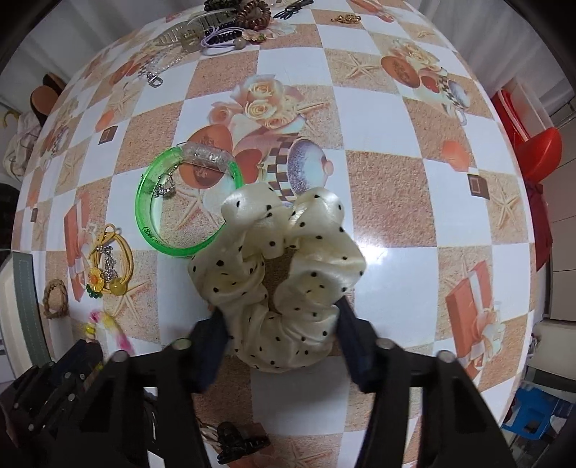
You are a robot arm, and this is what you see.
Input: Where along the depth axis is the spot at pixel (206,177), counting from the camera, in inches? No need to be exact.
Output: approximately 5 inches
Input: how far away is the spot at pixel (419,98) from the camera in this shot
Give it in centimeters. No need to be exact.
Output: approximately 14 centimeters
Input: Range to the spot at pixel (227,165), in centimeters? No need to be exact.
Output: approximately 13 centimeters
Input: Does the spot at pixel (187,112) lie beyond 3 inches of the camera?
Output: yep
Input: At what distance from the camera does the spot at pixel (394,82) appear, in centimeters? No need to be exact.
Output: approximately 14 centimeters
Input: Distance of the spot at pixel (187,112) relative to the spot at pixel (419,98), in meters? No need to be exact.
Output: approximately 0.21 meters
